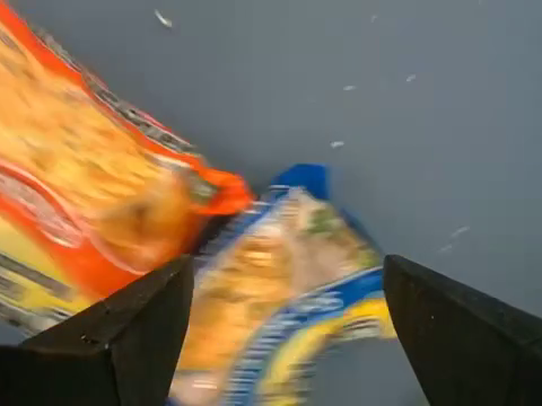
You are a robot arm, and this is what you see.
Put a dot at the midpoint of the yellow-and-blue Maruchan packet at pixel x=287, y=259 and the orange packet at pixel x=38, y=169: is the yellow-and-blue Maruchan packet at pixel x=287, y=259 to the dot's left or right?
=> right
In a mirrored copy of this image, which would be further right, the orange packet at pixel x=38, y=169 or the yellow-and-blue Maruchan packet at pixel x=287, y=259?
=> the orange packet
